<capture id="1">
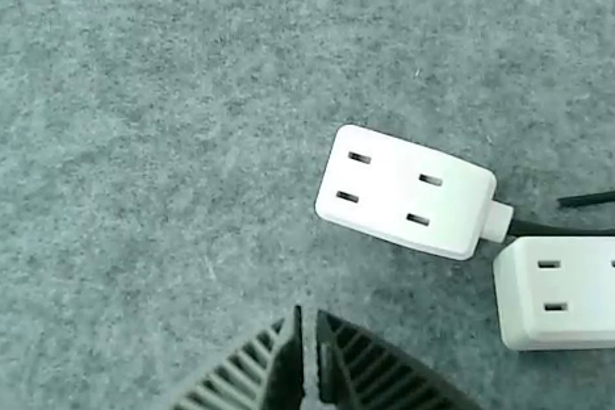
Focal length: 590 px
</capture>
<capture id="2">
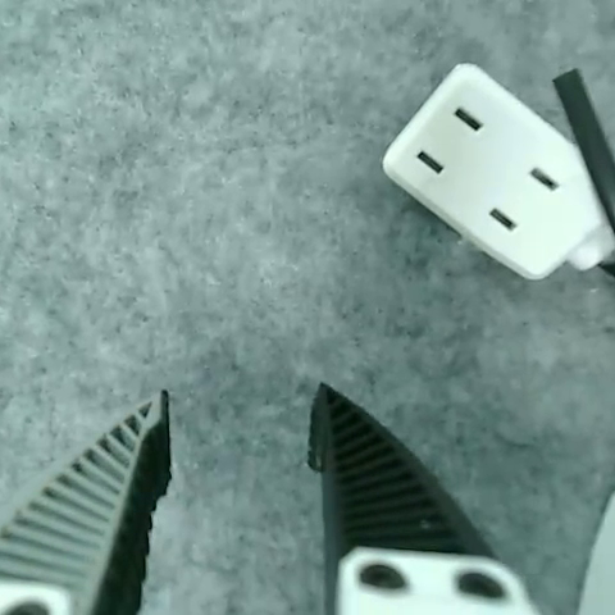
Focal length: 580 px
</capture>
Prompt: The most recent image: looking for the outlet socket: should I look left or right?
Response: Right

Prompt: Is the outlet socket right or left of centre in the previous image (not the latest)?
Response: Right

